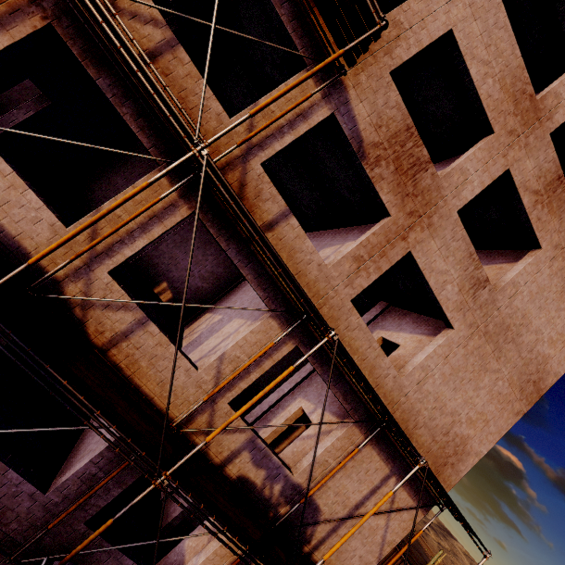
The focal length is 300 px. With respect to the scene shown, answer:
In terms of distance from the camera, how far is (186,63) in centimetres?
608

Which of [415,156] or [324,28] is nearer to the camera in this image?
[324,28]

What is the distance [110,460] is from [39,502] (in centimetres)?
156

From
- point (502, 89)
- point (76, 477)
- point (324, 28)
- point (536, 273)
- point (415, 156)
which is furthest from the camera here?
point (536, 273)

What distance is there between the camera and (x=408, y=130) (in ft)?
25.2

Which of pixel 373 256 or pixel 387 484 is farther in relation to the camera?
pixel 387 484

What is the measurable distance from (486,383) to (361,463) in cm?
479

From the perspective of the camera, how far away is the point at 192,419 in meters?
6.91

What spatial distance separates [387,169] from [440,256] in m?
2.88

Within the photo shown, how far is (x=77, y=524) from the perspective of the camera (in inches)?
254

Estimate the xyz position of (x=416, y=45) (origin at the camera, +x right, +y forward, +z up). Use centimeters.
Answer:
(330, 747, 584)

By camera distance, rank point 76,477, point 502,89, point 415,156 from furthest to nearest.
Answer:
1. point 502,89
2. point 415,156
3. point 76,477

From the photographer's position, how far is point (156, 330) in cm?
647

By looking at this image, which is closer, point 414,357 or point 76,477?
point 76,477

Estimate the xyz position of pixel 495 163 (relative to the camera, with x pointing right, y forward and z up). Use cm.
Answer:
(608, 857, 338)

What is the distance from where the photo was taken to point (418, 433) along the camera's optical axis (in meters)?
8.90

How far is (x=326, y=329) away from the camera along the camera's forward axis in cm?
600

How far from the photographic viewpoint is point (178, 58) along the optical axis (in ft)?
19.8

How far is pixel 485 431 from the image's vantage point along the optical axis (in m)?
9.69

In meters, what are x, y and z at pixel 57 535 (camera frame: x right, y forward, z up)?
(-4.93, 6.35, -5.56)

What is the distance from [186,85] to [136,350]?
5.64 meters

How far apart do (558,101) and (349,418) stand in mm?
11187

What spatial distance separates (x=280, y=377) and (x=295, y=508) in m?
4.72
